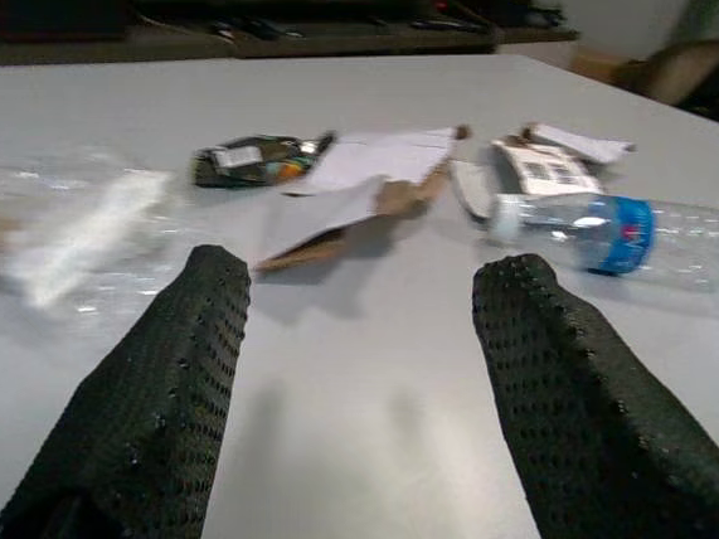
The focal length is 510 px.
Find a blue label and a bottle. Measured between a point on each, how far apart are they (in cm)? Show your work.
Blue label: pixel (632, 243), depth ≈ 30.7 cm
Bottle: pixel (671, 243), depth ≈ 31.5 cm
Difference across the image ≈ 2.9 cm
Depth difference = 31.5 - 30.7 = 0.8 cm
Straight-line distance = sqrt(difference across the image^2 + depth difference^2) = sqrt(2.9^2 + 0.8^2) = 3.0 cm
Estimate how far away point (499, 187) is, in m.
0.40
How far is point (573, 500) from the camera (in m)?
0.07
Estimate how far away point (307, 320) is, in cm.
26.1
